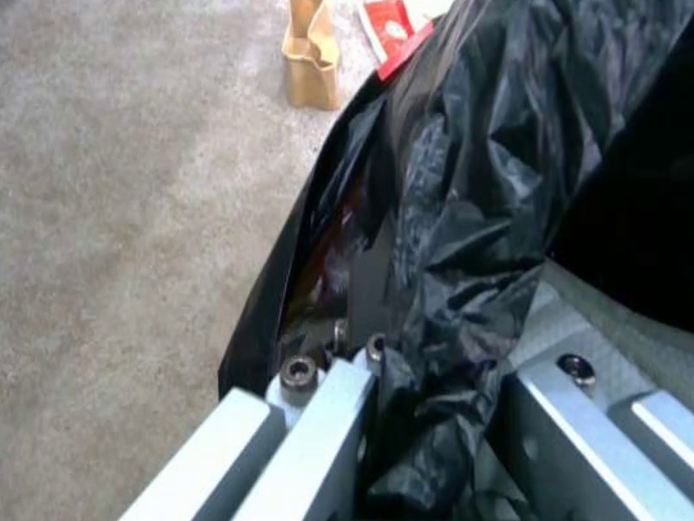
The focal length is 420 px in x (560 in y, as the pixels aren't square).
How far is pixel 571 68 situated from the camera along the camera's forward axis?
0.251ft

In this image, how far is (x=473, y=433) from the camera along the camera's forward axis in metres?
0.084

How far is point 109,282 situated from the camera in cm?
50.1

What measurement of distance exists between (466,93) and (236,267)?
0.492 metres

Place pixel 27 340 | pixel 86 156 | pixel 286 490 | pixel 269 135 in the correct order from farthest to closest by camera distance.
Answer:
pixel 269 135 → pixel 86 156 → pixel 27 340 → pixel 286 490

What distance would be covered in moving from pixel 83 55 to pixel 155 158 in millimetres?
187

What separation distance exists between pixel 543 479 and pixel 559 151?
0.167ft

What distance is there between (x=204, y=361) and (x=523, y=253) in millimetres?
455

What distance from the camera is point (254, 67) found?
2.371 feet

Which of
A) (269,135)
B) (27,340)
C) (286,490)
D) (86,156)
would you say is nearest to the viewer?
(286,490)

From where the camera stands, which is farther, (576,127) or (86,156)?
(86,156)

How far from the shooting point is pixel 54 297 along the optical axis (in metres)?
0.479

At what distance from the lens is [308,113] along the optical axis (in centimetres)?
70.2

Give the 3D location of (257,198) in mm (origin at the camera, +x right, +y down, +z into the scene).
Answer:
(-126, -66, 604)

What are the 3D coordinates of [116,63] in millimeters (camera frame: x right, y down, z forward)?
(-351, -225, 652)

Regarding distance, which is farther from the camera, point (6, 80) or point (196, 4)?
point (196, 4)

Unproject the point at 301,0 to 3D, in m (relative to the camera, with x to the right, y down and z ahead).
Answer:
(-0.079, -0.337, 0.726)

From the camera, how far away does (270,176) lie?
0.626m

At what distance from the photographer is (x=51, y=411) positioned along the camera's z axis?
16.99 inches

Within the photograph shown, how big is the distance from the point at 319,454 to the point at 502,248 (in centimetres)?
4.5

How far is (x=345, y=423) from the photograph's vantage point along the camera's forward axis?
0.084 meters

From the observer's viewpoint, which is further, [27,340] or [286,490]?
[27,340]

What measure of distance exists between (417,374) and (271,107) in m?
0.654
